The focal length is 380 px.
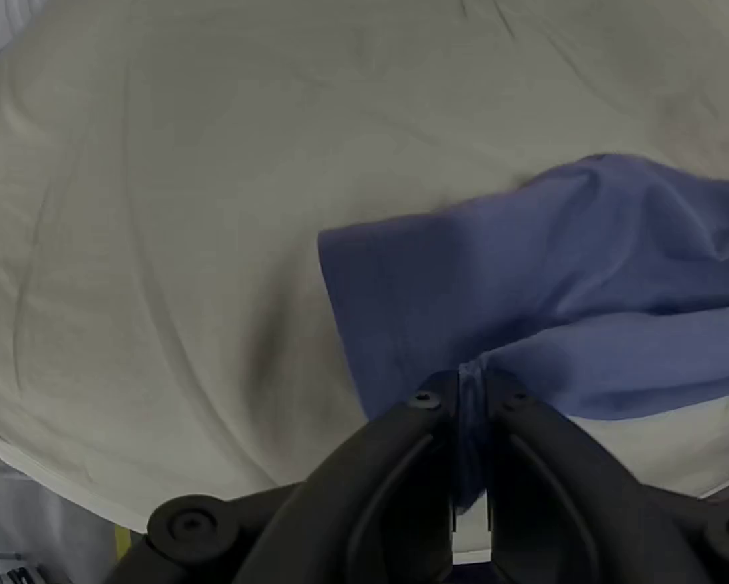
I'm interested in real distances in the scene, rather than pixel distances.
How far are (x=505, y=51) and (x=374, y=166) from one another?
14.9 centimetres

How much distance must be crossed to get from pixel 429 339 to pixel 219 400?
0.109 meters

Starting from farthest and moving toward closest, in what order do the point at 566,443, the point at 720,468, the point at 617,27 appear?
the point at 617,27 → the point at 720,468 → the point at 566,443

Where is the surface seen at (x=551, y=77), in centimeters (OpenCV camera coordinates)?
(13.0, -15.4, 21.8)

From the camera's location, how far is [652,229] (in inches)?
5.93

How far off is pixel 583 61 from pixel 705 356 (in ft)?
0.782

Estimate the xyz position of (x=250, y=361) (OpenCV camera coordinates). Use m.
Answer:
(-0.057, 0.035, 0.185)

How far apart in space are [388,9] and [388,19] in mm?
17

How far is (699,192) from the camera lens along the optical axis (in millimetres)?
150

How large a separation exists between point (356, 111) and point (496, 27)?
0.149m

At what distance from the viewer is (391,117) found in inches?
8.65

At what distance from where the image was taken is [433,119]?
21.5 cm

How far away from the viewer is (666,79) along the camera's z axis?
0.207 m

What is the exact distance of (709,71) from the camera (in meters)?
0.206

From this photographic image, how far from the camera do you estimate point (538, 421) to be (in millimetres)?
75

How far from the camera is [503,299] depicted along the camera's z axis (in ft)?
0.482

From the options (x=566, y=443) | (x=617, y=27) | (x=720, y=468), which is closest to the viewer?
(x=566, y=443)

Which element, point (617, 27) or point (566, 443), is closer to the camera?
point (566, 443)

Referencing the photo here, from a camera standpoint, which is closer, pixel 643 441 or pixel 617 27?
pixel 643 441

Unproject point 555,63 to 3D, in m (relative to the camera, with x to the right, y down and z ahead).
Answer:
(0.139, -0.172, 0.223)

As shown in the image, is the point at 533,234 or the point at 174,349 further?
the point at 174,349

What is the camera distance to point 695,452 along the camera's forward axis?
0.136 m

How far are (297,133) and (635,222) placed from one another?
0.668 ft
